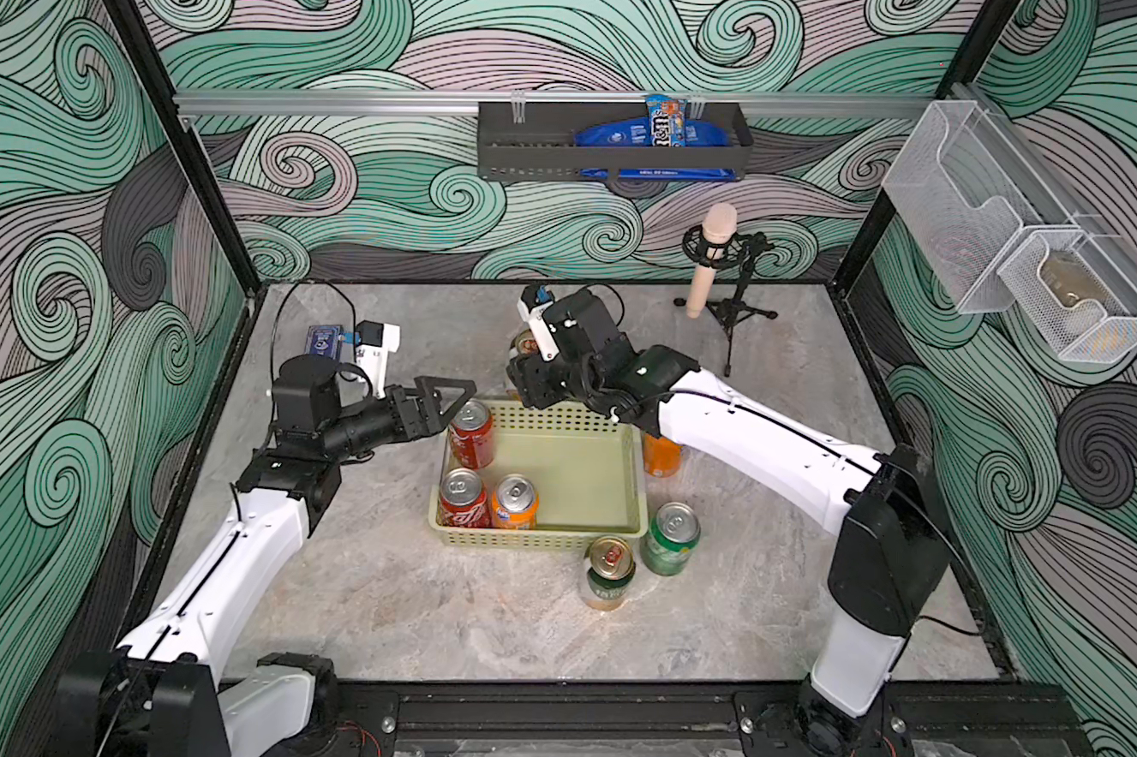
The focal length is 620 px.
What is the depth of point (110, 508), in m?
0.854
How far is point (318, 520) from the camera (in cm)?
62.0
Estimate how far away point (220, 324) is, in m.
1.171
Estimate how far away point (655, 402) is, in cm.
57.7
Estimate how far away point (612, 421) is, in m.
0.622
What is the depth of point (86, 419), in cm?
80.8
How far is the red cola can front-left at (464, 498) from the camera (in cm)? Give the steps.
Actual size ≈ 8.2 cm
Edges: (464, 467), (464, 529)
Size in the image = 529 - 467 = 62 px
Depth = focal length * actual size / size in the image = 620 * 8.2 / 62 = 82.0 cm
